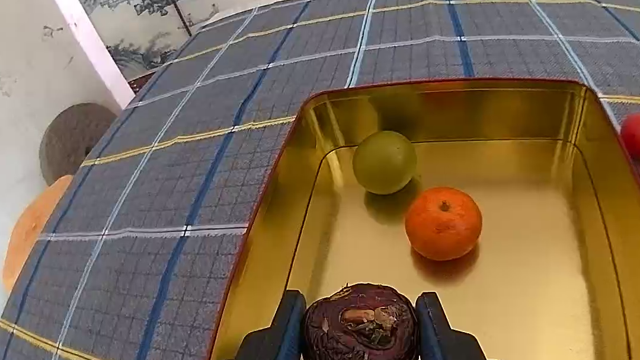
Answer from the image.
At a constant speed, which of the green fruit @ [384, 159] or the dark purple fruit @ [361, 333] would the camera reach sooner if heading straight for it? The dark purple fruit
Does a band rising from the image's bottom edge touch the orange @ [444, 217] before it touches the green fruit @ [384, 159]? Yes
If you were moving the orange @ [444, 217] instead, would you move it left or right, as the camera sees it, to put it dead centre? Left
